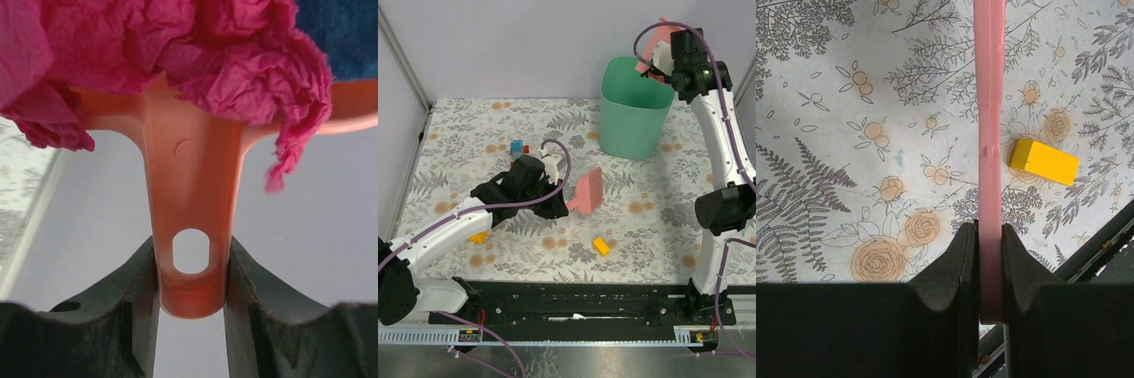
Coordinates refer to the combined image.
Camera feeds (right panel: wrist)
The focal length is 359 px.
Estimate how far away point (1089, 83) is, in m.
0.330
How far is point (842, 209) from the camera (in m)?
0.254
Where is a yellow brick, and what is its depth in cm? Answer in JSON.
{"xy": [1044, 161], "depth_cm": 29.0}
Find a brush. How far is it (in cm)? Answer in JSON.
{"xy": [989, 104], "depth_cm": 11.7}
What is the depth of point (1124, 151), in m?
0.358
